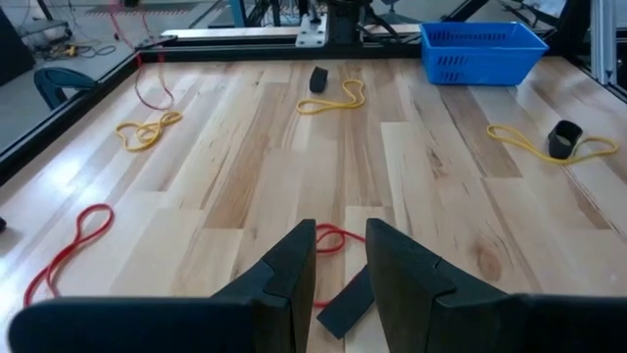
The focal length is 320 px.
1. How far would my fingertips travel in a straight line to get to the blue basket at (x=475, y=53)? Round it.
Approximately 0.41 m.
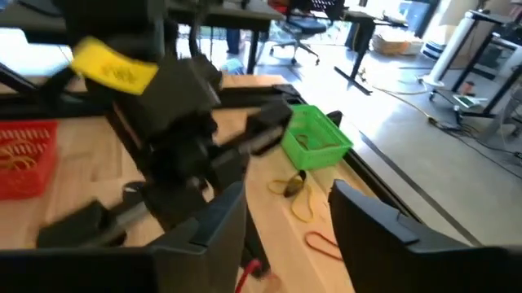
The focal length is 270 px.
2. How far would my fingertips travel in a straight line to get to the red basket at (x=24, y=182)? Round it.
Approximately 0.40 m.
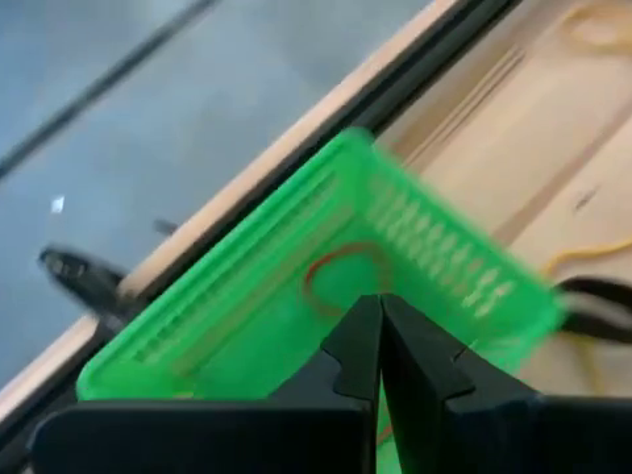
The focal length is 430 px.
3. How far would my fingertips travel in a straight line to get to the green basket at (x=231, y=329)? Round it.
Approximately 0.13 m.
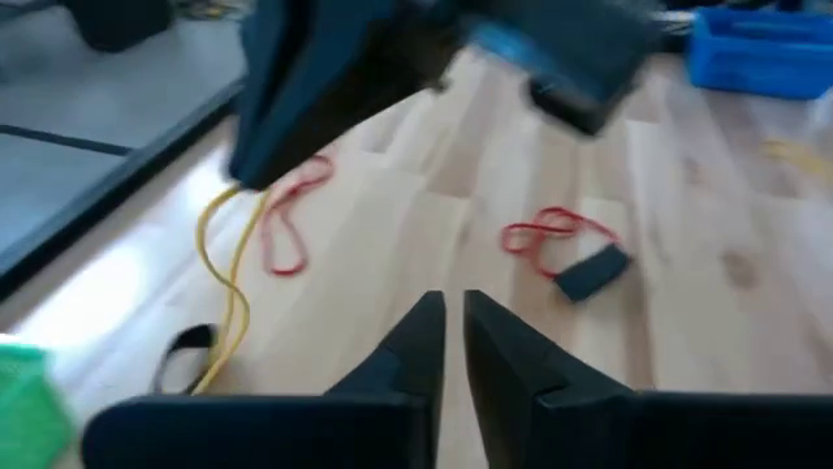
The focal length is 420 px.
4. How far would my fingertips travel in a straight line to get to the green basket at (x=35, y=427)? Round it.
Approximately 0.21 m.
